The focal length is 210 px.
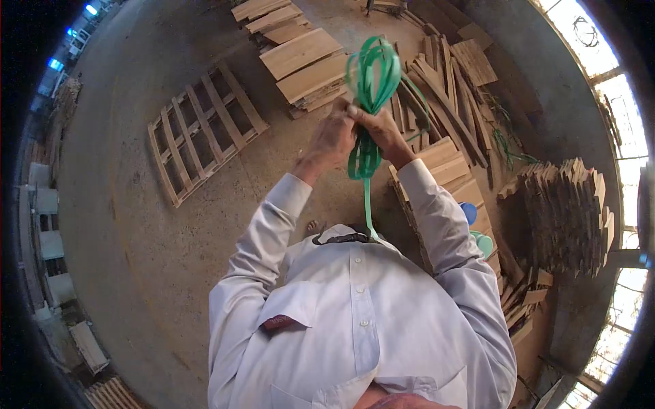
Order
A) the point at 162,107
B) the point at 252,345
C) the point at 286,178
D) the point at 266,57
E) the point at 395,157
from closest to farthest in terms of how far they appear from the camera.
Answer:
1. the point at 252,345
2. the point at 286,178
3. the point at 395,157
4. the point at 266,57
5. the point at 162,107

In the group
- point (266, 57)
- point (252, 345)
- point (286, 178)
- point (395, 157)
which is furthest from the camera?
point (266, 57)

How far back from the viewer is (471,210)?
0.91m

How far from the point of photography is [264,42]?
3.056ft

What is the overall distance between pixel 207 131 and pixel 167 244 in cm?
113.2

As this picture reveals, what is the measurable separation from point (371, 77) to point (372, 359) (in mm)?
480

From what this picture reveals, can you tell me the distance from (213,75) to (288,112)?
91.0cm

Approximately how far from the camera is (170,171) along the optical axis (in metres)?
1.43

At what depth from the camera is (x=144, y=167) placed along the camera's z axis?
151.5 centimetres

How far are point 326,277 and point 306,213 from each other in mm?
1184

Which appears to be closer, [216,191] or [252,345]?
[252,345]

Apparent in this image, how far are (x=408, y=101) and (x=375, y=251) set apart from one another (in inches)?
60.05

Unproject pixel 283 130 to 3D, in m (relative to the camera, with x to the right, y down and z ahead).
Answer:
(-0.396, -0.667, 1.526)

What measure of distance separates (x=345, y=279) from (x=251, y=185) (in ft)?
4.44

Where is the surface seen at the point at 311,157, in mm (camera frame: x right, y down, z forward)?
(-39, -97, 347)

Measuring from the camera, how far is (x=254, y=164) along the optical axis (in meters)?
1.53

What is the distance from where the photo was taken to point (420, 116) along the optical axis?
1396 mm

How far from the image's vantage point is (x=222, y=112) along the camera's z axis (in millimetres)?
1395

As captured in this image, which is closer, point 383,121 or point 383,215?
point 383,121

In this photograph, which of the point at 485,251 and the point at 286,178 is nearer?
the point at 286,178

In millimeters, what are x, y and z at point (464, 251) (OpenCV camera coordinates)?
(241, 67, 328)

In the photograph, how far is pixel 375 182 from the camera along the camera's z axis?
1.51 metres

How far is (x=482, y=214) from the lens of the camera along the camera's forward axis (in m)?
1.22
